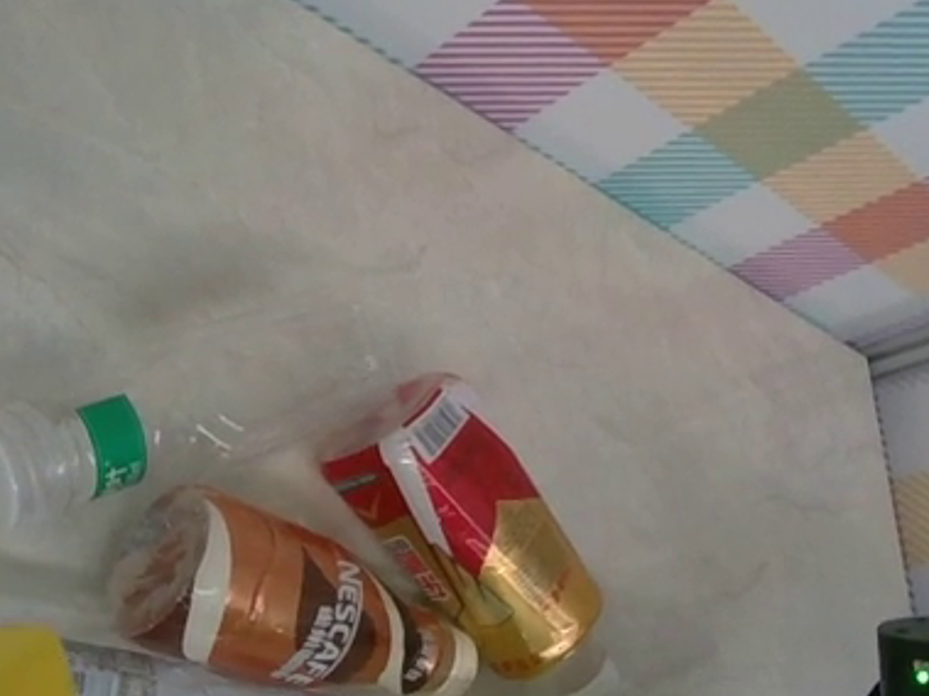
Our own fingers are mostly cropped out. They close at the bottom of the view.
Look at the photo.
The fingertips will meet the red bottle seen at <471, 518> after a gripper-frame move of 32 millimeters to the left, 191 millimeters down and 268 millimeters forward.
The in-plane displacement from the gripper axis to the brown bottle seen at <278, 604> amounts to 95 millimeters to the left and 169 millimeters down.
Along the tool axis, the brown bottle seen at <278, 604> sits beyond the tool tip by 192 millimeters.
